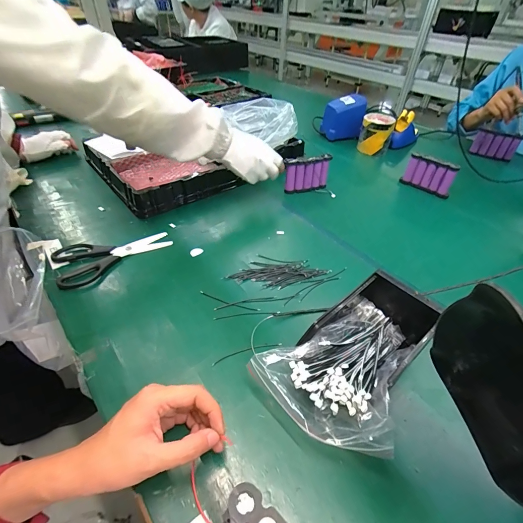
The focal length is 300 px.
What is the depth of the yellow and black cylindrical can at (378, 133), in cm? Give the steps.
Opposite edges: (380, 112), (370, 156)
Real size across the line of sight ~ 13.4 cm
Size in the image = sqrt((380 - 370)**2 + (156 - 112)**2) = 45 px
Depth = focal length * real size / size in the image = 300 * 13.4 / 45 = 89.3 cm
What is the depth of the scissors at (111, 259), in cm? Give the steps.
Opposite edges: (56, 264), (170, 240)
Real size across the line of sight ~ 20.2 cm
Size in the image = sqrt((170 - 56)**2 + (264 - 240)**2) = 116 px
Depth = focal length * real size / size in the image = 300 * 20.2 / 116 = 52.2 cm
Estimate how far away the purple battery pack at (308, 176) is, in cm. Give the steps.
Opposite edges: (284, 192), (331, 156)
Real size across the line of sight ~ 13.9 cm
Size in the image = sqrt((331 - 284)**2 + (192 - 156)**2) = 59 px
Depth = focal length * real size / size in the image = 300 * 13.9 / 59 = 70.7 cm
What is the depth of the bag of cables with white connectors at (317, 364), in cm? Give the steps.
Opposite edges: (296, 344), (392, 455)
Real size across the line of sight ~ 17.3 cm
Size in the image = sqrt((392 - 296)**2 + (455 - 344)**2) = 147 px
Depth = focal length * real size / size in the image = 300 * 17.3 / 147 = 35.3 cm
